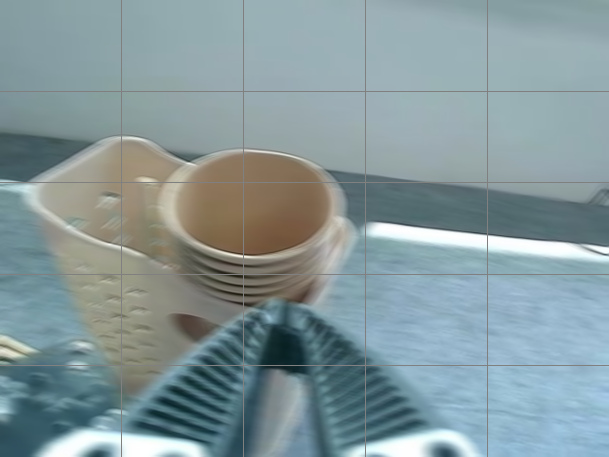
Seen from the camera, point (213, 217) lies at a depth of 213 millimeters.
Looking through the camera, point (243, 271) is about 159 millimeters away.
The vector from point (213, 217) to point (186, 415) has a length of 136 millimeters.
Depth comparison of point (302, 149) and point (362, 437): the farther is point (302, 149).
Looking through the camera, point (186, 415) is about 87 millimeters away.
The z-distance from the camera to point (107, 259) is 193 millimeters.
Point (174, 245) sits 171 millimeters from the camera.
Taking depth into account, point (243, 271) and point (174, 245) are 33 millimeters apart.
